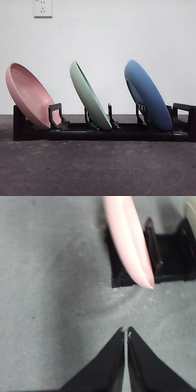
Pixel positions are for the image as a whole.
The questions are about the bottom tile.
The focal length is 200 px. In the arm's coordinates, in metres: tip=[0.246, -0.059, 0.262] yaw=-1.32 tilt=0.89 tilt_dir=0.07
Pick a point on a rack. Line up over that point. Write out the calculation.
Rack: pixel (176, 264)
Going straight down, the gripper lands at: (96, 374)
Error right in the image ≈ 0.159 m
Error up in the image ≈ 0.218 m
Image right, in the arm's axes = (cos(yaw), sin(yaw)) = (cos(-1.32), sin(-1.32)) = (0.248, -0.969)
Image up, in the arm's axes = (-sin(yaw), cos(yaw)) = (0.969, 0.248)
Move = error right · image right + error up · image up = 0.159 · (0.248, -0.969) + 0.218 · (0.969, 0.248) = (0.251, -0.100) m
New position = tip + move = (0.246, -0.059) + (0.251, -0.100) = (0.497, -0.159) m
Distance to move = √(0.251² + (-0.100)²) = 0.270 m
Lined up before moving (within 0.02 m)? 0.270 ≥ 0.02, so no
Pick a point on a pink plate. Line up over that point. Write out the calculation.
Pink plate: pixel (127, 231)
Going straight down, the gripper lands at: (96, 374)
Error right in the image ≈ 0.017 m
Error up in the image ≈ 0.151 m
Image right, in the arm's axes = (cos(yaw), sin(yaw)) = (cos(-1.32), sin(-1.32)) = (0.248, -0.969)
Image up, in the arm's axes = (-sin(yaw), cos(yaw)) = (0.969, 0.248)
Move = error right · image right + error up · image up = 0.017 · (0.248, -0.969) + 0.151 · (0.969, 0.248) = (0.151, 0.021) m
New position = tip + move = (0.246, -0.059) + (0.151, 0.021) = (0.397, -0.038) m
Distance to move = √(0.151² + 0.021²) = 0.152 m
Lined up before moving (within 0.02 m)? 0.152 ≥ 0.02, so no
